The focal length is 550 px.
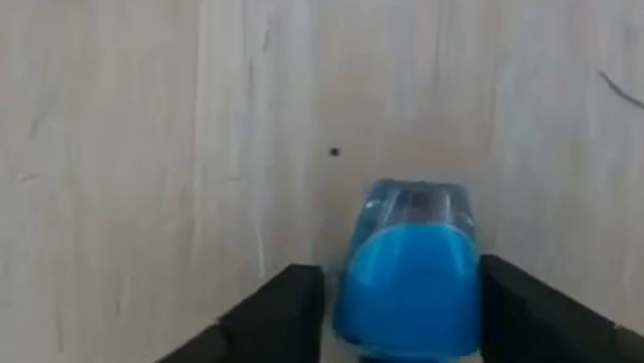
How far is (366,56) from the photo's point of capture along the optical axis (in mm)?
92

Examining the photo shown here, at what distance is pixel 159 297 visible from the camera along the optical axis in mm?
100

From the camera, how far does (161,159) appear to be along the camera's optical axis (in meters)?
0.096

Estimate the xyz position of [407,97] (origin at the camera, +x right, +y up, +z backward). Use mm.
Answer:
(15, 14, -92)

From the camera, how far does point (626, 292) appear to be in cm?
9.5

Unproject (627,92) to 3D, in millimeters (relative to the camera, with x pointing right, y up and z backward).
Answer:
(52, 15, -90)

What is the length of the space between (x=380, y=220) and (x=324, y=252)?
0.045 ft

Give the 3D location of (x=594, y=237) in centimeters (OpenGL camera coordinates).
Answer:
(4.8, -1.0, -9.4)

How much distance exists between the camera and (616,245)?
0.094 meters

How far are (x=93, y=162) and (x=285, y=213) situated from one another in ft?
0.114

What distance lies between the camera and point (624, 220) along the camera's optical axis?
0.094 meters

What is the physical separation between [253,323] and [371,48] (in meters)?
0.048

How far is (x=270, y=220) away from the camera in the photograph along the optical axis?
0.097 meters

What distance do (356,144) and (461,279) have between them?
2.8cm

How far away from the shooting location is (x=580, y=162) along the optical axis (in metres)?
0.092

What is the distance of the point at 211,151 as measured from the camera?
95 mm

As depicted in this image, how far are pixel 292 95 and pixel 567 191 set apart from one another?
0.050 m
